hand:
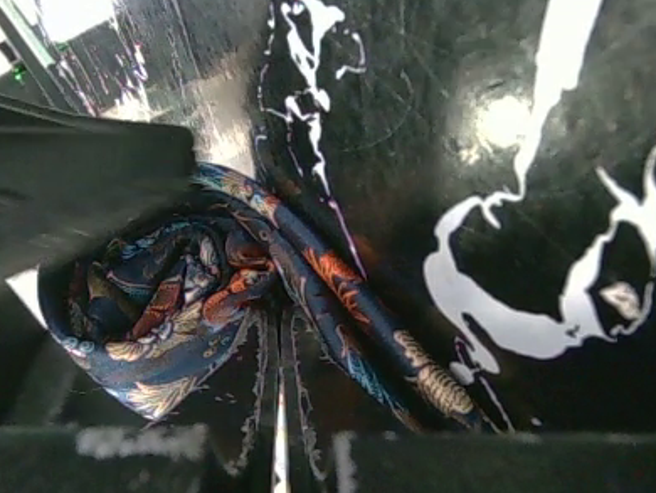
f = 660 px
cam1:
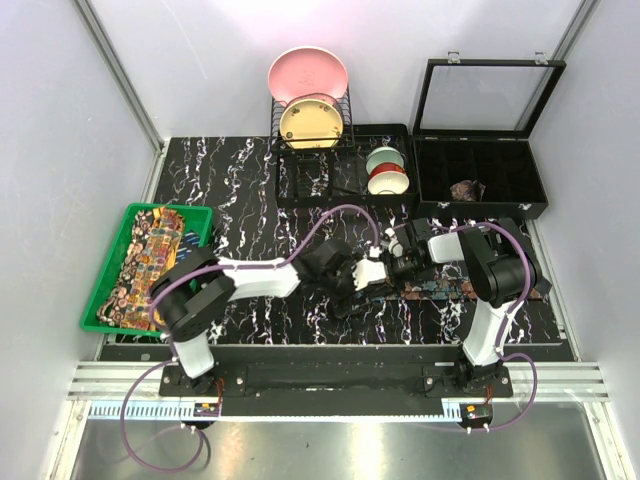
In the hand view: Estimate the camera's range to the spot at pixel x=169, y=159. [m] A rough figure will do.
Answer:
Close to 0.12m.
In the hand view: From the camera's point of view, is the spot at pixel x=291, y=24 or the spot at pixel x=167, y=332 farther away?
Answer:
The spot at pixel x=167, y=332 lies farther out.
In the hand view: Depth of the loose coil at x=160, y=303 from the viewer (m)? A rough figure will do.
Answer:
The camera is 0.14m from the loose coil at x=160, y=303.
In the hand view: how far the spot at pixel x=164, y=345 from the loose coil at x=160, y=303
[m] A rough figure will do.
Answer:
0.01m or so.
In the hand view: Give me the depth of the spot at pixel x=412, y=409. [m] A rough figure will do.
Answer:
0.11m.
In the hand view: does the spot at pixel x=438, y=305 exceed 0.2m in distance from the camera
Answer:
No.
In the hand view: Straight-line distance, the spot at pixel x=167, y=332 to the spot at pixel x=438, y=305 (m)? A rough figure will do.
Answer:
I get 0.06m.
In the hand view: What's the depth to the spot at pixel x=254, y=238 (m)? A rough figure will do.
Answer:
Estimated at 0.14m.
